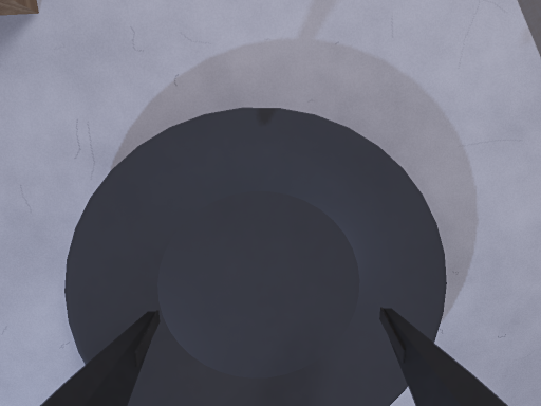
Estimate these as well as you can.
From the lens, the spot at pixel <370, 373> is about 8.7 inches away.
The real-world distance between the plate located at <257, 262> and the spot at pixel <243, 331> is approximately 1.7 inches.
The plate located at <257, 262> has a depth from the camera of 8.3 inches.
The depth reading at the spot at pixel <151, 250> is 8.0 inches.
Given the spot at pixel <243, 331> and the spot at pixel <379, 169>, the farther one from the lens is the spot at pixel <243, 331>.
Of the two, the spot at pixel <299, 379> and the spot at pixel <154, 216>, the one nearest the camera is the spot at pixel <154, 216>.
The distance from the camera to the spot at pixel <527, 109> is 8.0 inches.
